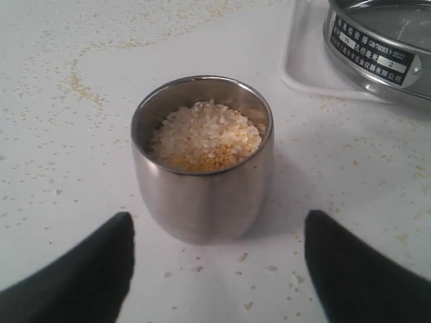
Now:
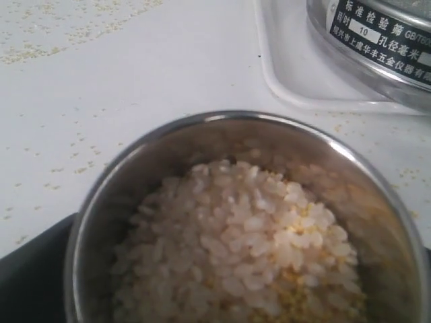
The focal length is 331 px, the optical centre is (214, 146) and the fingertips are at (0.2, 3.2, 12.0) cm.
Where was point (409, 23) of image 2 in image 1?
[371, 36]
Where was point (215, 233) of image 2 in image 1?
[196, 128]
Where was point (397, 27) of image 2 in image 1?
[364, 38]
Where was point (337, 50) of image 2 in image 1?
[333, 53]
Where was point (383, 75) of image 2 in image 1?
[358, 71]
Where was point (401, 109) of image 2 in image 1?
[369, 96]
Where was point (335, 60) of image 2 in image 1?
[333, 62]
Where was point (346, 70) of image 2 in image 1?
[340, 70]
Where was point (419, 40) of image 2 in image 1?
[377, 47]
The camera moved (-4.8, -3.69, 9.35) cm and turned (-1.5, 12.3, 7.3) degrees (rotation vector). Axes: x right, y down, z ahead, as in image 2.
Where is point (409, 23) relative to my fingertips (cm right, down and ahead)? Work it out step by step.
In image 1: (371, 36)
Lens distortion: small
Corrected for the turn = (371, 36) rotated by (1.5, -12.3, -7.3) degrees = (278, 21)
Parallax in x = 278 - 409 = -131 px
Pixels from centre = 278 - 214 = 64 px
Depth = (focal length * move right - pixels from centre * move ahead) / parallax = (331 * (-4.8) - 64 * 9.35) / (-131) = (-1588.8 - 598.4) / (-131) = -2187.2 / (-131) = 16.7 cm
Right of the camera ~ 9.7 cm
Down from the camera ~ -6.1 cm
Offset = (right, down, depth) - fingertips = (9.7, -6.1, 16.7) - (0.2, 3.2, 12.0) = (9.5, -9.3, 4.7) cm
Would closing now pinch that exact spot? no
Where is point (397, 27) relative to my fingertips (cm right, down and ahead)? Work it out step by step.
In image 1: (364, 38)
Lens distortion: small
Corrected for the turn = (364, 38) rotated by (1.5, -12.3, -7.3) degrees = (272, 23)
Parallax in x = 272 - 397 = -125 px
Pixels from centre = 272 - 214 = 58 px
Depth = (focal length * move right - pixels from centre * move ahead) / parallax = (331 * (-4.8) - 58 * 9.35) / (-125) = (-1588.8 - 542.3) / (-125) = -2131.1 / (-125) = 17.0 cm
Right of the camera = (x - centre x) * depth / focal length = (397 - 214) * 17.0 / 331 = 9.4 cm
Down from the camera = (y - centre y) * depth / focal length = (27 - 146) * 17.0 / 331 = -6.1 cm
Offset = (right, down, depth) - fingertips = (9.4, -6.1, 17.0) - (0.2, 3.2, 12.0) = (9.2, -9.3, 5.0) cm
Would closing now pinch that exact spot? no
